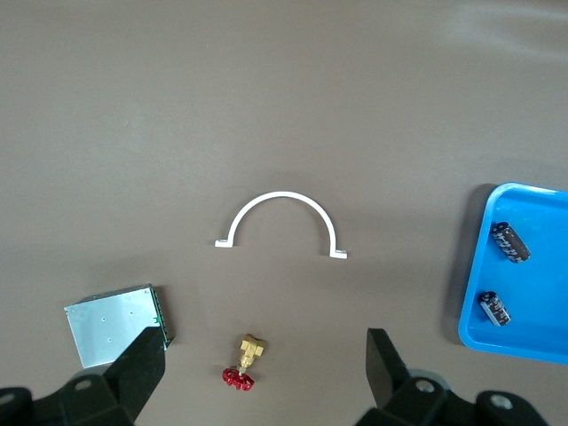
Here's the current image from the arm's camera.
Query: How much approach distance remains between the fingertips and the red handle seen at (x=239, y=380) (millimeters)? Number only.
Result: 337
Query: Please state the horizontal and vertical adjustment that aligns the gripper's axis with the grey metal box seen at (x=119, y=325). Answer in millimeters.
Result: 237 left, 127 down
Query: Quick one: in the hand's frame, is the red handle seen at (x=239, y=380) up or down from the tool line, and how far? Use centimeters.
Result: 22 down
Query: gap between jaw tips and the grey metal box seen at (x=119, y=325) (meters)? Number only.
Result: 0.43
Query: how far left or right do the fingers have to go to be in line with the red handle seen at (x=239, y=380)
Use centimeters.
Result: 6 left
